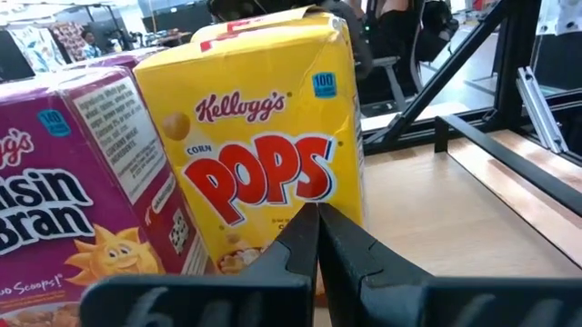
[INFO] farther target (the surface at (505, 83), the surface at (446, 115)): the surface at (505, 83)
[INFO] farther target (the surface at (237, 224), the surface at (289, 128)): the surface at (237, 224)
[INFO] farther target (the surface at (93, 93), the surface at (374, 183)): the surface at (374, 183)
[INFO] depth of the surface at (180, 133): 10.7 centimeters
